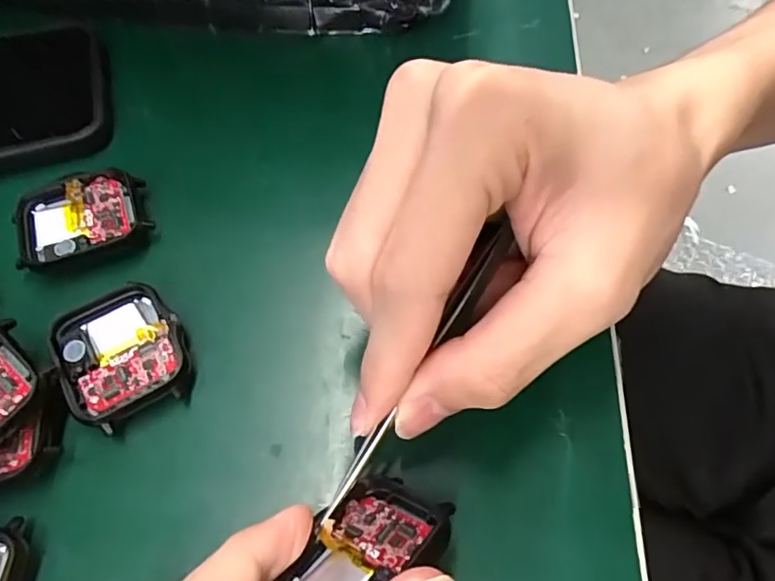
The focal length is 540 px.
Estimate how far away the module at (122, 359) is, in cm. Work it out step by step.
Opposite edges: (60, 386), (185, 327)
Actual size ≈ 4.6 cm
Size in the image = √((185 − 60)² + (386 − 327)²) = 138 px
Depth = focal length × actual size ÷ size in the image = 540 × 4.6 ÷ 138 = 18.0 cm
